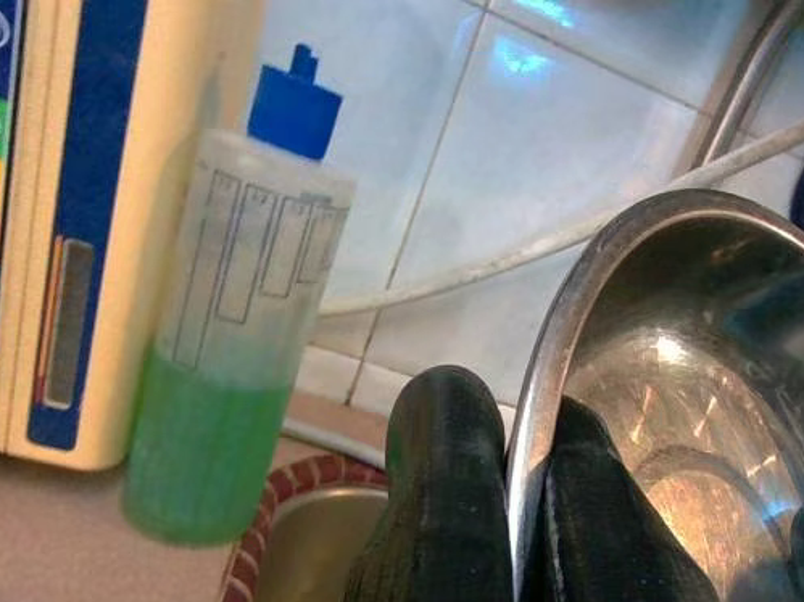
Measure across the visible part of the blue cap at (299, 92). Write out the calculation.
Physical size ≈ 3.5 cm
Edges: (282, 146), (312, 56)
Size in the image = sqrt((312 - 282)^2 + (146 - 56)^2) = 95 px
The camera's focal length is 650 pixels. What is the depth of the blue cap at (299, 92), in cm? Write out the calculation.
Depth = focal length * physical size / size in the image = 650 * 3.5 / 95 = 23.9 cm
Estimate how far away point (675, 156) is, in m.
0.434
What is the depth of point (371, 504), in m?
0.393
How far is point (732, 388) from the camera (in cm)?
17.9
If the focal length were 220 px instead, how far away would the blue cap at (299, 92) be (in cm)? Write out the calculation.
Depth = focal length * physical size / size in the image = 220 * 3.5 / 95 = 8.1 cm
